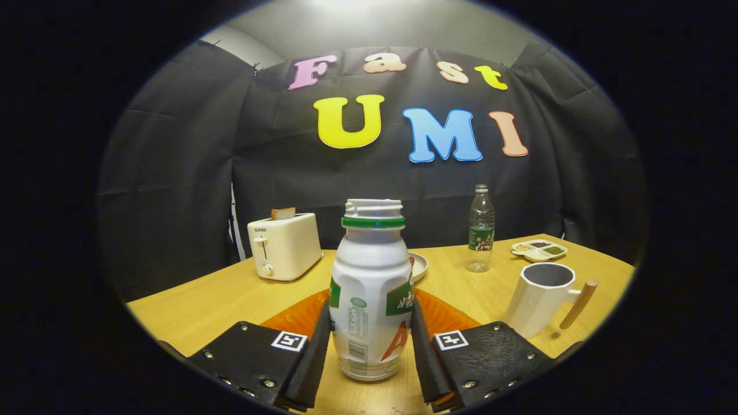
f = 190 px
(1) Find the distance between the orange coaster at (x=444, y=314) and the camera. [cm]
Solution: The range from the camera to the orange coaster at (x=444, y=314) is 9.3cm.
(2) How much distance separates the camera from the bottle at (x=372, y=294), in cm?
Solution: Along the camera's viewing axis, the bottle at (x=372, y=294) is 9.1cm out.
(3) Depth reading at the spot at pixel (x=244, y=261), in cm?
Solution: In camera coordinates, the spot at pixel (x=244, y=261) has a depth of 50.3cm.
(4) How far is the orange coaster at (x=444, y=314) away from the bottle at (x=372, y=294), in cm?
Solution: Going straight from the orange coaster at (x=444, y=314) to the bottle at (x=372, y=294) covers 4.7cm.
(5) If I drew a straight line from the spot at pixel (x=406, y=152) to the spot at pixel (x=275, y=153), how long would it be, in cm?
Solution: distance from the spot at pixel (x=406, y=152) to the spot at pixel (x=275, y=153) is roughly 57.5cm
